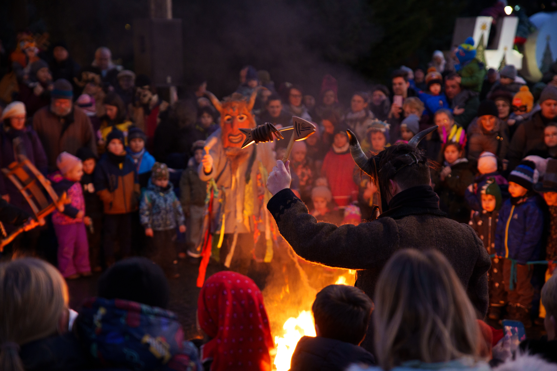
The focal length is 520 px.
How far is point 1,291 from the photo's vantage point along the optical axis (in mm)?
1548

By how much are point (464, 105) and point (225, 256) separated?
13.4 ft

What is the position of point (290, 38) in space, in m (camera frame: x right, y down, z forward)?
(0.28, -3.52, 12.42)

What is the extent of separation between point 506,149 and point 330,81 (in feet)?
11.4

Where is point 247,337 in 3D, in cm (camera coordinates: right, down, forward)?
(-14, 70, 240)

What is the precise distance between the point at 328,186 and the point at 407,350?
5.58m

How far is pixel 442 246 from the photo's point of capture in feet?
7.21

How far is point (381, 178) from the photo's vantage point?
92.7 inches

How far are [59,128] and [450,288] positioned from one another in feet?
20.5

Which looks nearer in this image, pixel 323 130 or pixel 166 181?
pixel 166 181

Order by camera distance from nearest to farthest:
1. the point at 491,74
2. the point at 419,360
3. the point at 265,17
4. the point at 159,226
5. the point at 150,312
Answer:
1. the point at 419,360
2. the point at 150,312
3. the point at 159,226
4. the point at 491,74
5. the point at 265,17

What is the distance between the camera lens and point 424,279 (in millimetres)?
1421

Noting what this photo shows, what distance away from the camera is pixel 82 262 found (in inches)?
245

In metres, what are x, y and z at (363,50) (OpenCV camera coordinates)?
(2.29, -3.64, 14.06)

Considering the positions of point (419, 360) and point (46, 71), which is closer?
point (419, 360)

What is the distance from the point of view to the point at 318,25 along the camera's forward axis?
12.5m

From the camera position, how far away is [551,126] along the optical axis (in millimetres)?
5703

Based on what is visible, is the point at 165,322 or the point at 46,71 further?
the point at 46,71

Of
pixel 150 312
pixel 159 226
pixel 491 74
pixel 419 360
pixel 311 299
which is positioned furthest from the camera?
pixel 491 74

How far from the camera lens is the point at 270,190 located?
239 cm

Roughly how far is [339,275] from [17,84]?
6.21 m

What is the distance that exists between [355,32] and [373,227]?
12.0 m

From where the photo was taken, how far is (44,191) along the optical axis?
6.09 metres
